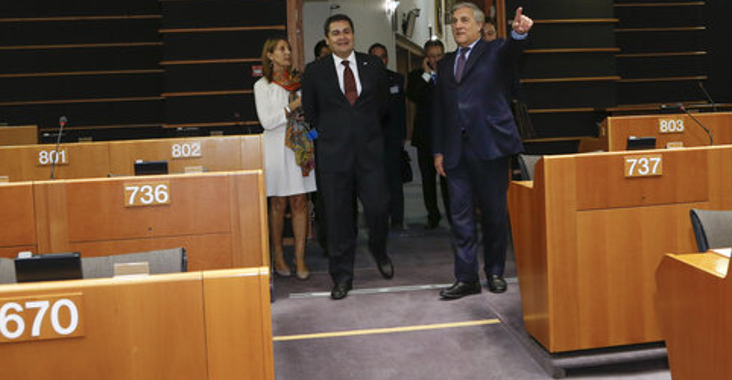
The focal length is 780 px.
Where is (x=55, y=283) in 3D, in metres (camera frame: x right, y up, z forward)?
(-0.47, -0.14, 1.21)

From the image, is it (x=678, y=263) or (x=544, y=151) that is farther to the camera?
(x=544, y=151)

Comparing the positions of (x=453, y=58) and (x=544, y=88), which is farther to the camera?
(x=544, y=88)

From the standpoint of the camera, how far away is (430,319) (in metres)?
3.57

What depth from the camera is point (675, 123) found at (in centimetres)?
472

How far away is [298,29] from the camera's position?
686cm

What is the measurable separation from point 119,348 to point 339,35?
302 centimetres

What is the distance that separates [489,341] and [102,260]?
1.89 meters

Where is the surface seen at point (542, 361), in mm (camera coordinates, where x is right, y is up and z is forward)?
(650, -627, 2840)

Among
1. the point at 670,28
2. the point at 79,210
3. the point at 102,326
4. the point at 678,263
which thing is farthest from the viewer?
the point at 670,28

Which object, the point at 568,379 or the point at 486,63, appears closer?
the point at 568,379

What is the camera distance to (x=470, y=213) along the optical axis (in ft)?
12.4

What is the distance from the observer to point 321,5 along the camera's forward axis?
9870 mm

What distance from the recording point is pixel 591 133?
766cm

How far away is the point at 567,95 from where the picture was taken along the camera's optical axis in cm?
760

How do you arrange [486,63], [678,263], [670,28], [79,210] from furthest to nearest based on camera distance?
[670,28]
[486,63]
[79,210]
[678,263]

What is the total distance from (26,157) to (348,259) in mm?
1741

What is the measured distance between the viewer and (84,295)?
1.19 metres

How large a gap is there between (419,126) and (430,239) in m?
1.01

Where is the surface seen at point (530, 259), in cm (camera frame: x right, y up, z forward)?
(63, -26, 296)

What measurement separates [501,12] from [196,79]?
9.31 ft

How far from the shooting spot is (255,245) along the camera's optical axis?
2875 millimetres

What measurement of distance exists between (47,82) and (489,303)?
22.1 ft
